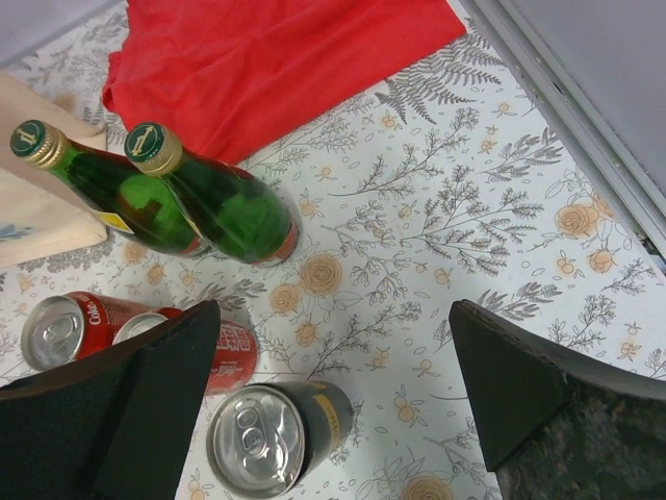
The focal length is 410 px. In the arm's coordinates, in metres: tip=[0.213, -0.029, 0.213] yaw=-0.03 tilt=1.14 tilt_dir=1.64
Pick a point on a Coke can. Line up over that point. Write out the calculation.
Coke can: at (73, 325)
Spot straight below the gripper: (391, 338)
Offset right in the image ≈ -0.213 m
Offset up in the image ≈ 0.005 m
Image right, in the arm's axes = (cos(yaw), sin(yaw)) = (cos(-0.03), sin(-0.03)) = (1.000, -0.030)
Image up, in the arm's axes = (-sin(yaw), cos(yaw)) = (0.030, 1.000)
Move = offset right * image right + offset up * image up = -0.213 * (1.000, -0.030) + 0.005 * (0.030, 1.000) = (-0.213, 0.011) m
New position = tip + move = (0.213, -0.029) + (-0.213, 0.011) = (0.000, -0.018) m
Length of the move = sqrt((-0.213)^2 + 0.011^2) = 0.213 m
Lined up already (within 0.02 m)? 0.213 >= 0.02, so no
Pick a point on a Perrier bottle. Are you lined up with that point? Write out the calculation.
Perrier bottle: at (232, 208)
Spot straight below the gripper: (391, 338)
Offset right in the image ≈ -0.098 m
Offset up in the image ≈ 0.084 m
Image right, in the arm's axes = (cos(yaw), sin(yaw)) = (cos(-0.03), sin(-0.03)) = (1.000, -0.030)
Image up, in the arm's axes = (-sin(yaw), cos(yaw)) = (0.030, 1.000)
Move = offset right * image right + offset up * image up = -0.098 * (1.000, -0.030) + 0.084 * (0.030, 1.000) = (-0.095, 0.087) m
New position = tip + move = (0.213, -0.029) + (-0.095, 0.087) = (0.118, 0.058) m
Length of the move = sqrt((-0.095)^2 + 0.087^2) = 0.129 m
Lined up (within 0.02 m)? 0.129 >= 0.02, so no
